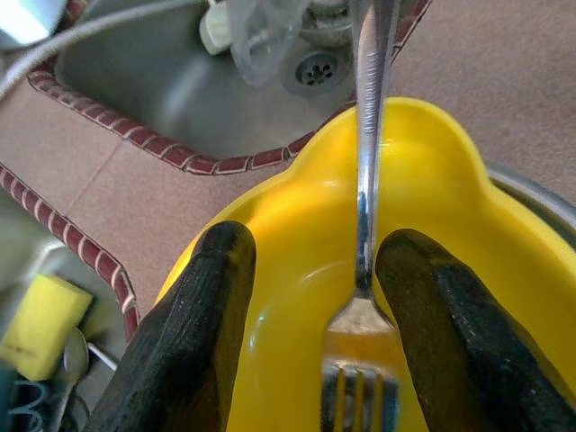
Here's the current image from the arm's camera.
depth reading for the spot at <259, 115>: 41.9 cm
farther from viewpoint the spot at <46, 78> vs the spot at <491, 131>: The spot at <46, 78>
the spot at <241, 125> behind the spot at <418, 150> (depth): 31.8 cm
the spot at <170, 84> z distance from camera: 44.1 cm
the spot at <470, 216> z distance from camera: 9.4 cm
the spot at <46, 78> / the spot at <259, 115> distance: 20.5 cm
